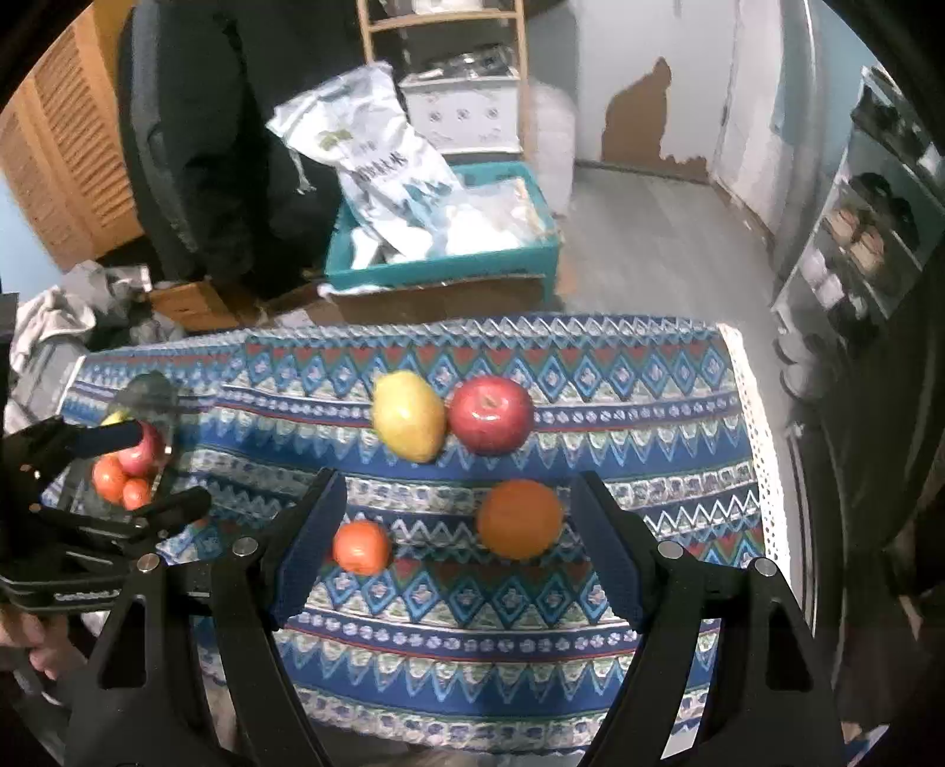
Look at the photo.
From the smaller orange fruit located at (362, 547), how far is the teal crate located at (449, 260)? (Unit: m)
Around 0.385 m, point to point.

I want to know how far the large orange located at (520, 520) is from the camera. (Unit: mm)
I'd estimate 247 mm.

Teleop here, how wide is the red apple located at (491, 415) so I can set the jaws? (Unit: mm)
Best guess: 71 mm.

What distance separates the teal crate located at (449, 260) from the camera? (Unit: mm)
490 mm, roughly.

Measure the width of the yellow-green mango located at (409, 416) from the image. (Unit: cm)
Something like 6.5 cm.

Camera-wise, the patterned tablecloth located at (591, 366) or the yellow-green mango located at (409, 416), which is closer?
The closer one is the yellow-green mango.

